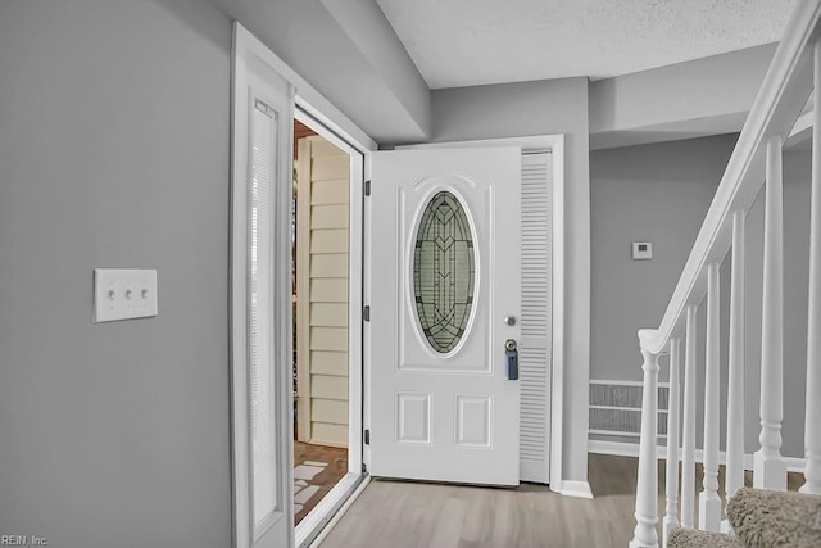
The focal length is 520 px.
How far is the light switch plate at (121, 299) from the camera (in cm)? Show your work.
Endpoints: (93, 295), (157, 295)
Physical size ≈ 15.0 cm
Size in pixels = 157 - 93 = 64 px
Depth = focal length * physical size / size in pixels = 520 * 15.0 / 64 = 121.9 cm
